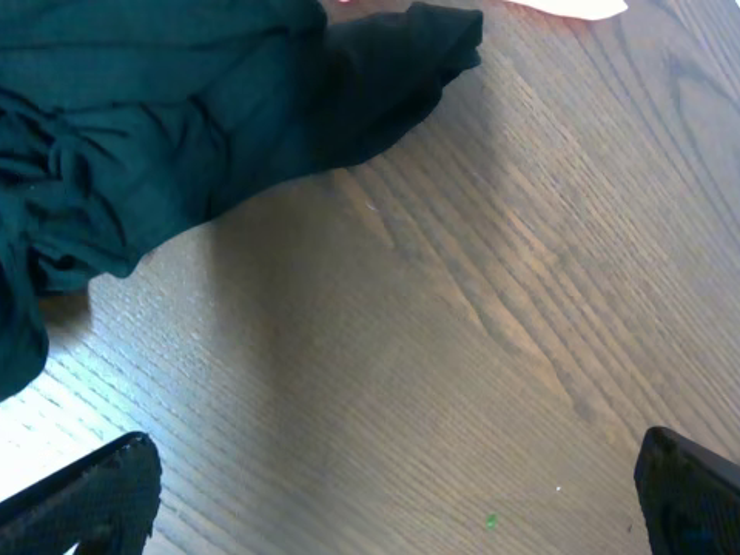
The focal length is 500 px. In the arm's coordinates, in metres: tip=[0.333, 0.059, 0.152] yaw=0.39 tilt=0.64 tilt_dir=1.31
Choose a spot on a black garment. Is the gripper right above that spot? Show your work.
Black garment: at (100, 116)
Spot straight below the gripper: (246, 358)
Error right in the picture ~ -0.061 m
Error up in the picture ~ 0.093 m
Picture right, in the arm's axes = (cos(yaw), sin(yaw)) = (cos(0.39), sin(0.39)) = (0.925, 0.380)
Picture up, in the arm's axes = (-sin(yaw), cos(yaw)) = (-0.380, 0.925)
Move = error right * picture right + error up * picture up = -0.061 * (0.925, 0.380) + 0.093 * (-0.380, 0.925) = (-0.092, 0.063) m
Goal = tip + move = (0.333, 0.059) + (-0.092, 0.063) = (0.241, 0.122) m
Length of the move = sqrt((-0.092)**2 + 0.063**2) = 0.112 m
Lined up (within 0.02 m)? 0.112 >= 0.02, so no
